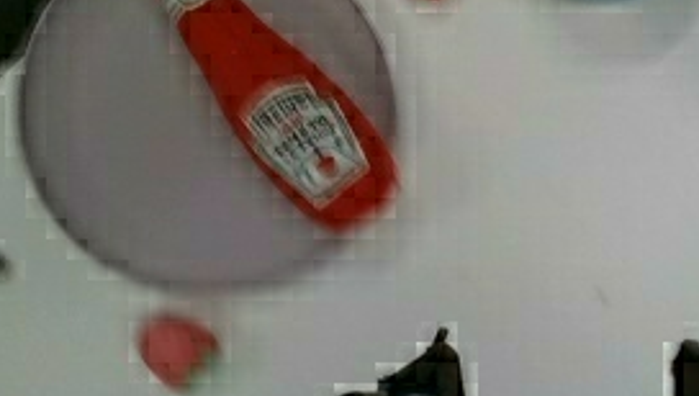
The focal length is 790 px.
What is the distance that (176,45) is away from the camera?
0.536m

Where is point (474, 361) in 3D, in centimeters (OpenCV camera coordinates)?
(8.5, 11.2, 53.5)

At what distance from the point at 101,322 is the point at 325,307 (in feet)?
0.492

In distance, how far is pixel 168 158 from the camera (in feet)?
1.780

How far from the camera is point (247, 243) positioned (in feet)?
1.782

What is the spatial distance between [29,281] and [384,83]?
273mm

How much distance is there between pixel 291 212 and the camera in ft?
1.772

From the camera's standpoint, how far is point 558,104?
1.762ft

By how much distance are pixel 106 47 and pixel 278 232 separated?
0.531 ft

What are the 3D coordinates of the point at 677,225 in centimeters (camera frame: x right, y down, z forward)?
(22.5, 1.8, 52.9)

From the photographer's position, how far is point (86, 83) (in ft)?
1.760

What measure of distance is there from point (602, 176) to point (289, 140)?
0.215 metres

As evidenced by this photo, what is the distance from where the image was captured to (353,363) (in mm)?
545

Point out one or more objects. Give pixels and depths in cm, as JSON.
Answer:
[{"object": "red plastic ketchup", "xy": [271, 109], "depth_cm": 50.4}, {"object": "pale grey-lilac plate", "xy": [98, 207], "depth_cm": 54.5}]

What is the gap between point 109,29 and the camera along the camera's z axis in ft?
1.749
